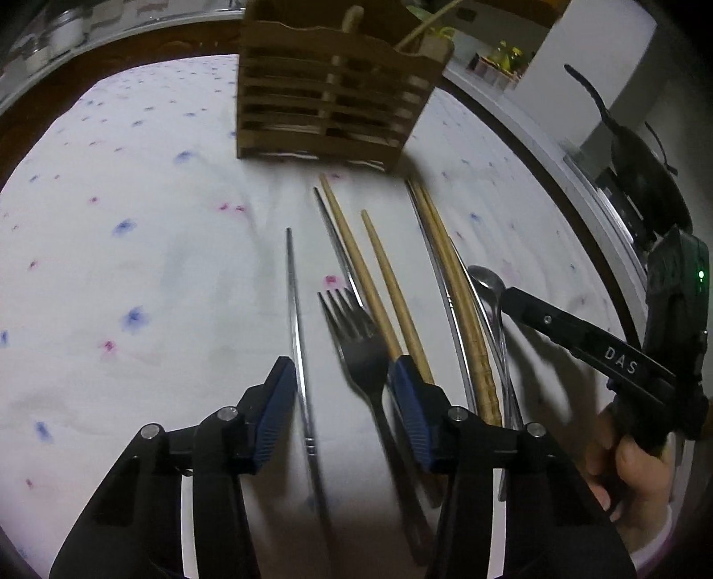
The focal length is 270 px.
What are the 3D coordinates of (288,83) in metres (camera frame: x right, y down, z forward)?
(-0.038, -0.145, 0.147)

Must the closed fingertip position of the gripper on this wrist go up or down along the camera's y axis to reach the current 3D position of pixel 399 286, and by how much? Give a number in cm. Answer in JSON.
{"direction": "up", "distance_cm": 3.9}

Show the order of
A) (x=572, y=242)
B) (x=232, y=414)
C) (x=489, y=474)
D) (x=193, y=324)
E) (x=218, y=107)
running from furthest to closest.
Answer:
(x=572, y=242) → (x=218, y=107) → (x=193, y=324) → (x=232, y=414) → (x=489, y=474)

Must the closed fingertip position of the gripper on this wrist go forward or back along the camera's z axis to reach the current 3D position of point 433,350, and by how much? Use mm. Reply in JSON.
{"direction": "forward", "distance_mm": 24}

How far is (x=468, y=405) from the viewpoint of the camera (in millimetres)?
142

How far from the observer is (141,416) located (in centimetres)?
9.4

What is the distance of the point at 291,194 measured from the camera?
0.186 metres

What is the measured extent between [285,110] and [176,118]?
5.67 inches

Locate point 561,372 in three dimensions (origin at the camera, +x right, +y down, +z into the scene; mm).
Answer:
(191, 69, 177)

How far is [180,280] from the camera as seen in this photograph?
0.133 m

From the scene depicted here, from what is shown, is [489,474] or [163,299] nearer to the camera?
[489,474]

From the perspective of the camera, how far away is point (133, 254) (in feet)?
0.428

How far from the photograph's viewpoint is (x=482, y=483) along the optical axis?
0.160ft

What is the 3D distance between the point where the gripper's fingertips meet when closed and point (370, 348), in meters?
0.016

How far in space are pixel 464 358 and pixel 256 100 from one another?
0.226m

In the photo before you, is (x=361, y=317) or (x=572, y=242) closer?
(x=361, y=317)

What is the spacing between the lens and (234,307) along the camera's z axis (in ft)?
0.445

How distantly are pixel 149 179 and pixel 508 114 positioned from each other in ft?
2.114

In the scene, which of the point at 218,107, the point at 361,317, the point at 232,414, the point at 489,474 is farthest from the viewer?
the point at 218,107

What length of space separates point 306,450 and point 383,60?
0.238 meters

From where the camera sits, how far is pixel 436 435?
0.072 metres

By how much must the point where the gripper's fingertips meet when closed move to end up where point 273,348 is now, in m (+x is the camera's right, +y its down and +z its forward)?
(-0.034, -0.007, 0.001)

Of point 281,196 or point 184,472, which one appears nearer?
point 184,472

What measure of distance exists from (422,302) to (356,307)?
46 mm

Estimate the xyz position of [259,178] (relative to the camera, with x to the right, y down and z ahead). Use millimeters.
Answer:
(-63, -85, 186)

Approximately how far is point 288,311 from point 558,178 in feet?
1.683

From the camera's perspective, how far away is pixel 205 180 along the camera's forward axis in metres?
0.173
